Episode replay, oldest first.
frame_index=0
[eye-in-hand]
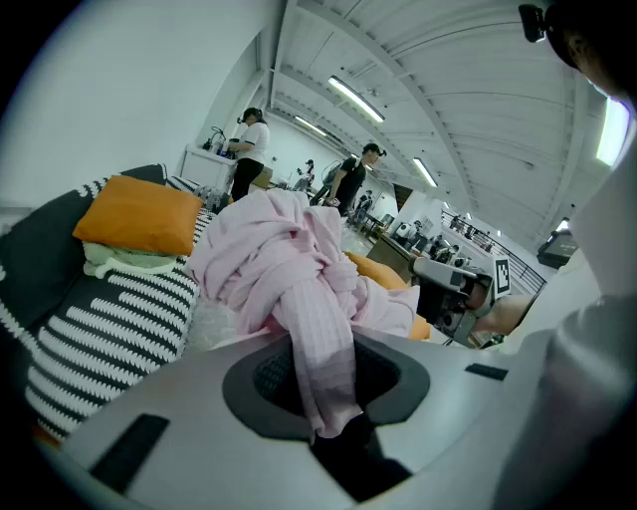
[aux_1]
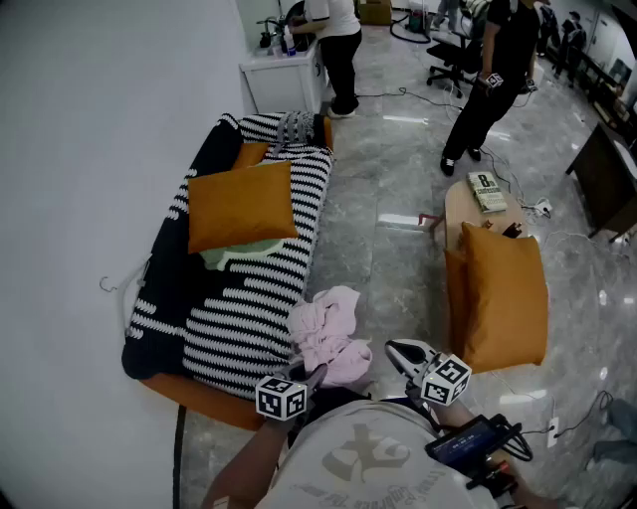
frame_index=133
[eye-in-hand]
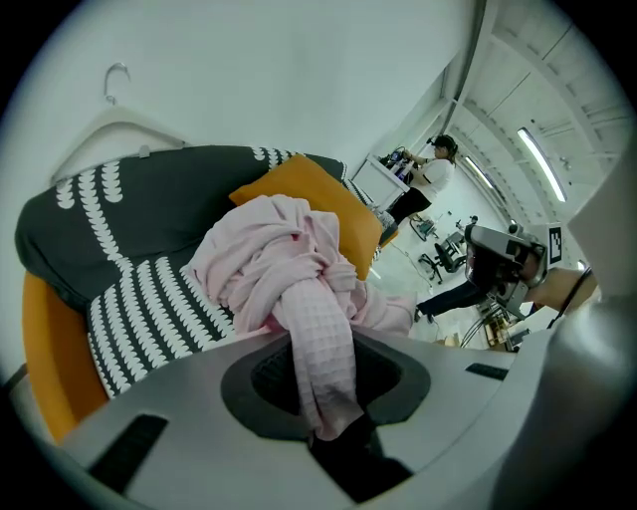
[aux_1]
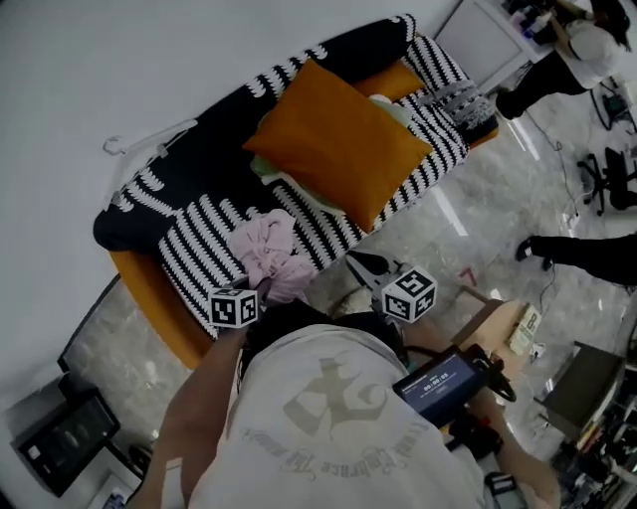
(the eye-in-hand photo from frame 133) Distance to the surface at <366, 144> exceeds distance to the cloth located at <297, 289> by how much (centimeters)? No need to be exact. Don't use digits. eighty-nine centimetres
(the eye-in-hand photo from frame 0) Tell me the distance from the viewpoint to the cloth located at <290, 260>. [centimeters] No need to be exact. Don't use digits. ten centimetres
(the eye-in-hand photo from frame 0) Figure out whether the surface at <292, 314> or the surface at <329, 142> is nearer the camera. the surface at <292, 314>
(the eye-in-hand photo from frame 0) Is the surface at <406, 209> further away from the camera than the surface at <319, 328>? yes
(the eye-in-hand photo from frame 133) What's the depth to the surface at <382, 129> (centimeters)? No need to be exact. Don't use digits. ninety-three centimetres
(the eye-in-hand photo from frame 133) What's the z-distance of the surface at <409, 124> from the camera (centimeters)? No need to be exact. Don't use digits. one hundred sixty-three centimetres
